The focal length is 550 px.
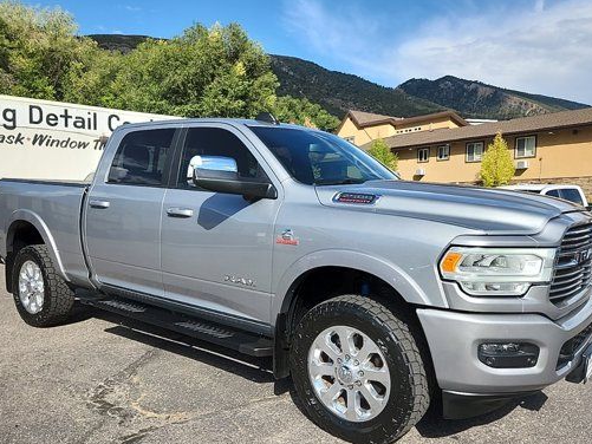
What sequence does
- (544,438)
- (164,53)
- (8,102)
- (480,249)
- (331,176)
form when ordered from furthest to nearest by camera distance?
(164,53) → (8,102) → (331,176) → (544,438) → (480,249)

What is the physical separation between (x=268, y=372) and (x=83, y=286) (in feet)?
6.57

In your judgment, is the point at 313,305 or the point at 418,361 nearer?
the point at 418,361

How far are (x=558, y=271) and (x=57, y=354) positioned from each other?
3.87 metres

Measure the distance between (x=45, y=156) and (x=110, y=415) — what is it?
15910 mm

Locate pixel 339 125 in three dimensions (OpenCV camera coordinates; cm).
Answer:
(526, -1157, 6623)

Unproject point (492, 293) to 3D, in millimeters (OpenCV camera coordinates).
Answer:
(967, 353, 2680)

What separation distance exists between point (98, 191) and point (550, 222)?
357cm

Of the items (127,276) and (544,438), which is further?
(127,276)

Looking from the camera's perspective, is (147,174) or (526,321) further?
(147,174)

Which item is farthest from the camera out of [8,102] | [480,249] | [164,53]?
[164,53]

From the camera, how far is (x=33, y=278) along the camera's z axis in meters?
5.33

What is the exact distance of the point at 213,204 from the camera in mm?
3767

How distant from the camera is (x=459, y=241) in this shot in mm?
2687

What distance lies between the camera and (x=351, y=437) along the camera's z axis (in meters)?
3.02

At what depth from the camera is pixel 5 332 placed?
5196mm

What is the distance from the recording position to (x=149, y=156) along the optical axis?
14.8 feet

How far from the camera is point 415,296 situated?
2.79 m

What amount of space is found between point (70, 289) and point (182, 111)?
24.1 meters

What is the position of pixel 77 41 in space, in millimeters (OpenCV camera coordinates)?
(-12616, -10381, 31927)

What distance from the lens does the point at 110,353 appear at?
4.60m

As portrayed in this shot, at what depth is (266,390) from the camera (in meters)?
3.85

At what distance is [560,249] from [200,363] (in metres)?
2.83
